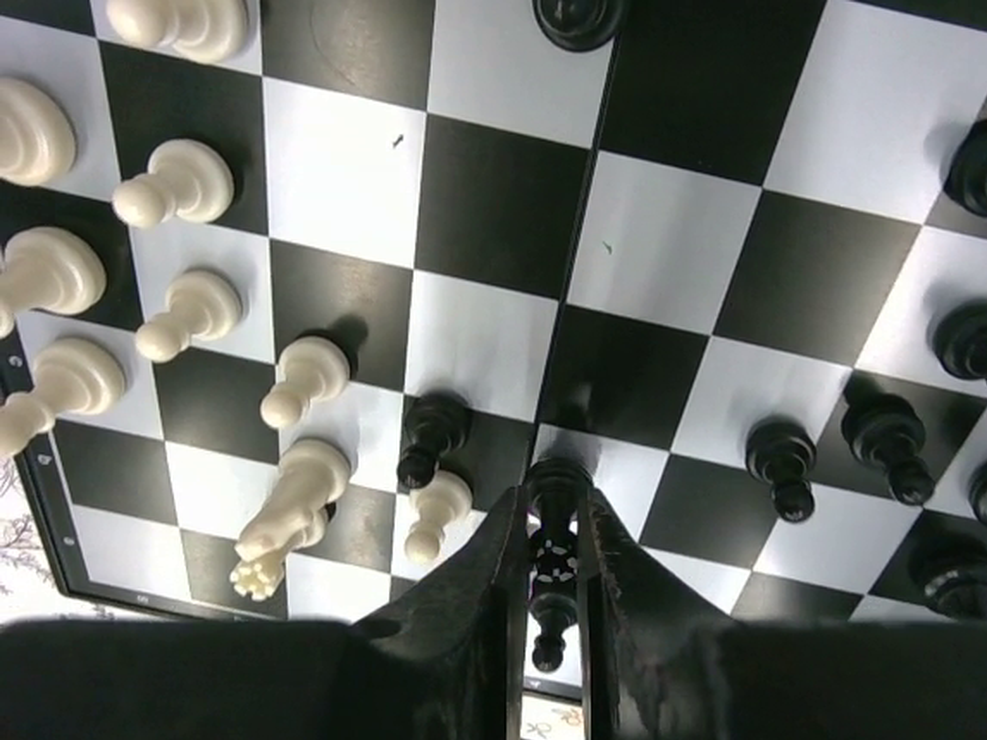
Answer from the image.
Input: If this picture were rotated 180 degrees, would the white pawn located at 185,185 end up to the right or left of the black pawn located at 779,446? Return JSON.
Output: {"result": "right"}
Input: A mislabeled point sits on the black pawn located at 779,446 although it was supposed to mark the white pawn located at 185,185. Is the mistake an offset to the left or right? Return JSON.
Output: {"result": "right"}
